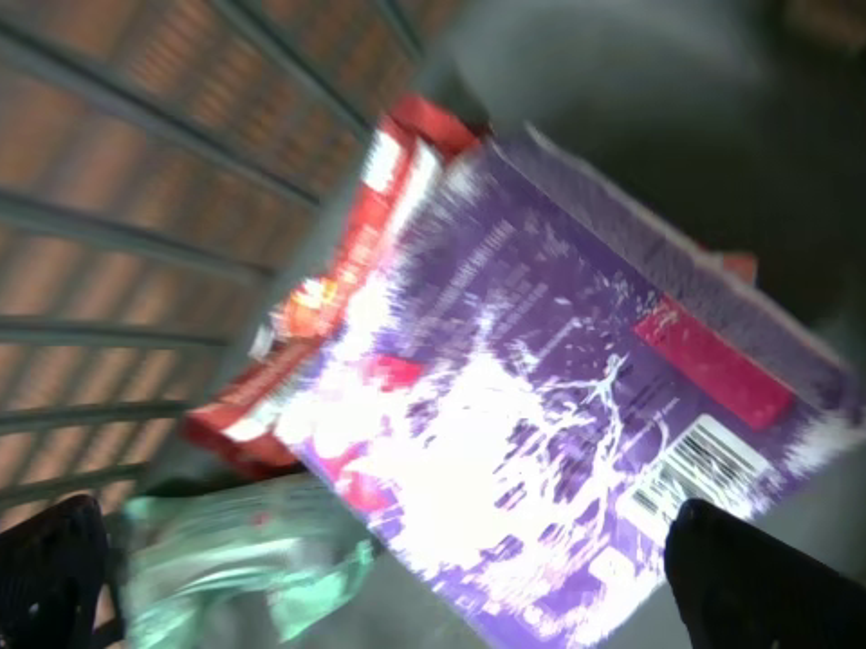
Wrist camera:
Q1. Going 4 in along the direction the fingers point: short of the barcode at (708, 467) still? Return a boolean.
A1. False

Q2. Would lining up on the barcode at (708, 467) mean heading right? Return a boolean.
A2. True

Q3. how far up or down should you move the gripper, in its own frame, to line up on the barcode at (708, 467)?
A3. 0.9 in down

